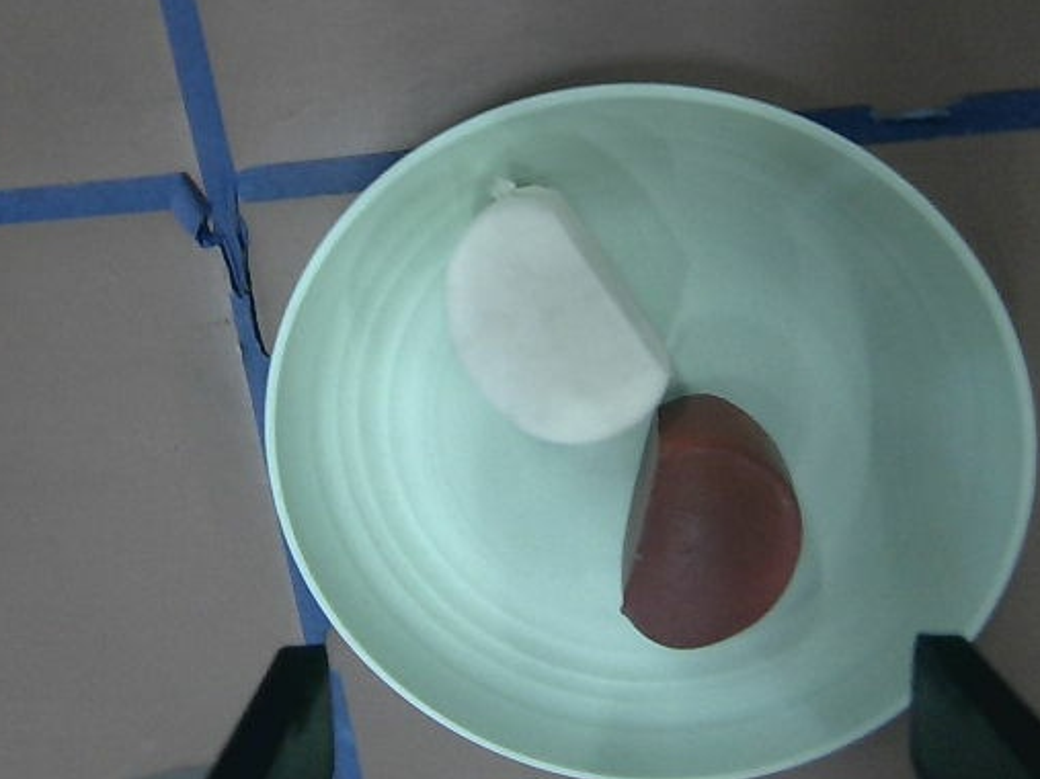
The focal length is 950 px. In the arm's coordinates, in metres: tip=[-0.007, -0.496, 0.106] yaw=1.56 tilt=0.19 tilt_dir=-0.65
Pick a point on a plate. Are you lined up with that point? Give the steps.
Plate: pixel (864, 343)
Where the gripper would land: (630, 426)
Gap right in the image ≈ 0.061 m
Gap up in the image ≈ 0.026 m
Image right, in the arm's axes = (cos(yaw), sin(yaw)) = (cos(1.56), sin(1.56)) = (0.011, 1.000)
Image up, in the arm's axes = (-sin(yaw), cos(yaw)) = (-1.000, 0.011)
Move = gap right × image right + gap up × image up = 0.061 × (0.011, 1.000) + 0.026 × (-1.000, 0.011) = (-0.025, 0.061) m
New position = tip + move = (-0.007, -0.496) + (-0.025, 0.061) = (-0.032, -0.435) m
Length of the move = √((-0.025)² + 0.061²) = 0.066 m
Lined up (within 0.02 m)? 0.066 ≥ 0.02, so no
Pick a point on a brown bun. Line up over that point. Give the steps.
Brown bun: pixel (712, 519)
Where the gripper would land: (630, 426)
Gap right in the image ≈ 0.020 m
Gap up in the image ≈ -0.010 m
Image right, in the arm's axes = (cos(yaw), sin(yaw)) = (cos(1.56), sin(1.56)) = (0.011, 1.000)
Image up, in the arm's axes = (-sin(yaw), cos(yaw)) = (-1.000, 0.011)
Move = gap right × image right + gap up × image up = 0.020 × (0.011, 1.000) + (-0.010) × (-1.000, 0.011) = (0.010, 0.020) m
New position = tip + move = (-0.007, -0.496) + (0.010, 0.020) = (0.003, -0.476) m
Length of the move = √(0.010² + 0.020²) = 0.022 m
Lined up to begin with (within 0.02 m)? 0.022 ≥ 0.02, so no
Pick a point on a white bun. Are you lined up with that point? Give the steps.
White bun: pixel (550, 339)
Where the gripper would land: (630, 426)
Gap right in the image ≈ -0.019 m
Gap up in the image ≈ 0.033 m
Image right, in the arm's axes = (cos(yaw), sin(yaw)) = (cos(1.56), sin(1.56)) = (0.011, 1.000)
Image up, in the arm's axes = (-sin(yaw), cos(yaw)) = (-1.000, 0.011)
Move = gap right × image right + gap up × image up = -0.019 × (0.011, 1.000) + 0.033 × (-1.000, 0.011) = (-0.033, -0.019) m
New position = tip + move = (-0.007, -0.496) + (-0.033, -0.019) = (-0.040, -0.515) m
Length of the move = √((-0.033)² + (-0.019)²) = 0.038 m
Lined up (within 0.02 m)? 0.038 ≥ 0.02, so no
